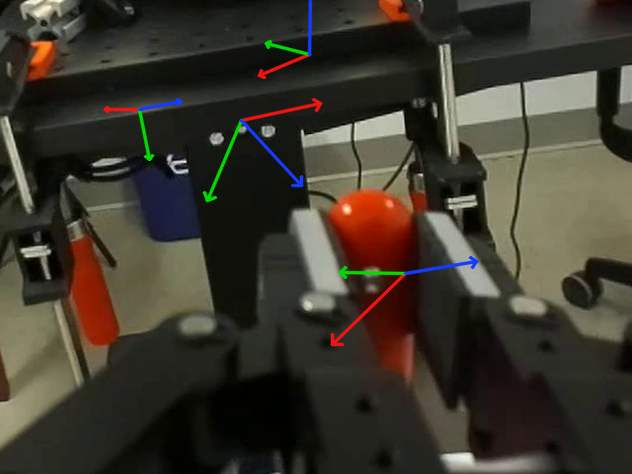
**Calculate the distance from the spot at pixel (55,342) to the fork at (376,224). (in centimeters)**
151.0 cm

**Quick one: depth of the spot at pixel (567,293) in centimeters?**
161.5 cm

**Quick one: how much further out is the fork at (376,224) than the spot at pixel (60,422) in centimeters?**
6.7 cm

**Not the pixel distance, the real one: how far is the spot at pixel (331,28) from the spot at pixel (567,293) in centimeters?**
130.0 cm

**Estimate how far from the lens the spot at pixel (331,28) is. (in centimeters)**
41.2 cm

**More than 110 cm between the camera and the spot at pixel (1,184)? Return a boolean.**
false

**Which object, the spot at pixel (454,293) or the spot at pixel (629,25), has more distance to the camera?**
the spot at pixel (629,25)

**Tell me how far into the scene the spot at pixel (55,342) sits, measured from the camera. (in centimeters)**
157.2 cm

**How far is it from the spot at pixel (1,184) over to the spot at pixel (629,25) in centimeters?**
35.8 cm

